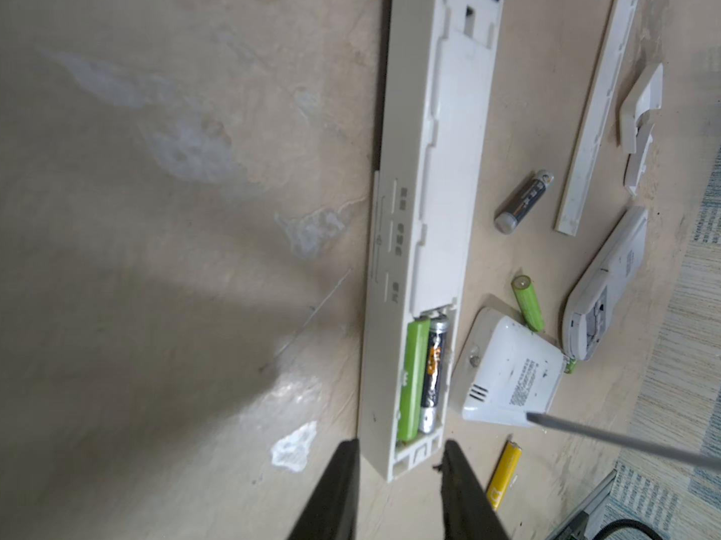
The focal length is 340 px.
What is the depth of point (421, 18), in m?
0.089
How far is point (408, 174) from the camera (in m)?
0.098
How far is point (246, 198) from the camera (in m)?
0.087
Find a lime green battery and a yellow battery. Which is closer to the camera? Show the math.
Lime green battery: pixel (416, 343), depth: about 11.2 cm
Yellow battery: pixel (503, 476), depth: about 23.2 cm
Depths: 11.2 < 23.2
Answer: lime green battery
